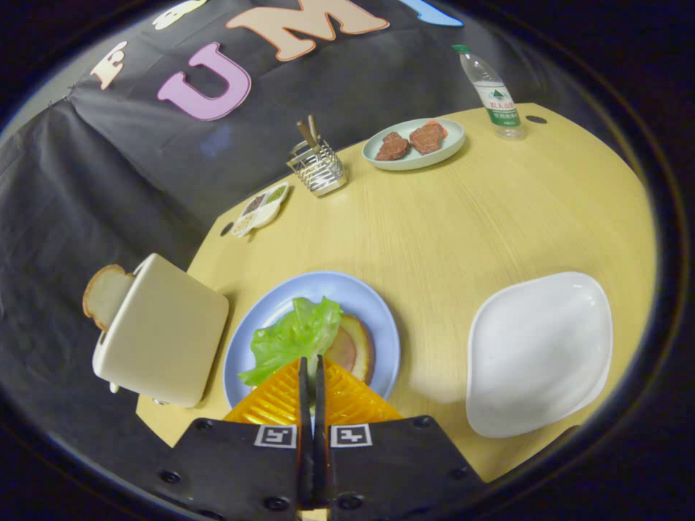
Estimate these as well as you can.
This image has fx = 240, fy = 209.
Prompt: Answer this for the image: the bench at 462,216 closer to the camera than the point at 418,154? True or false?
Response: True

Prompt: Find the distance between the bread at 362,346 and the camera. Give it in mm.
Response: Roughly 192 millimeters

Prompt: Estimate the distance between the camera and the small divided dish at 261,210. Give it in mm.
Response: Roughly 541 millimeters

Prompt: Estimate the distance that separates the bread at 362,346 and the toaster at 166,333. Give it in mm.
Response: Roughly 251 millimeters

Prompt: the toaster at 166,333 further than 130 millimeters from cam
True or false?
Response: True

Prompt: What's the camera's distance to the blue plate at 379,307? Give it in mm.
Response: Roughly 205 millimeters

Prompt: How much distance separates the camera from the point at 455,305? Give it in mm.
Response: Roughly 203 millimeters

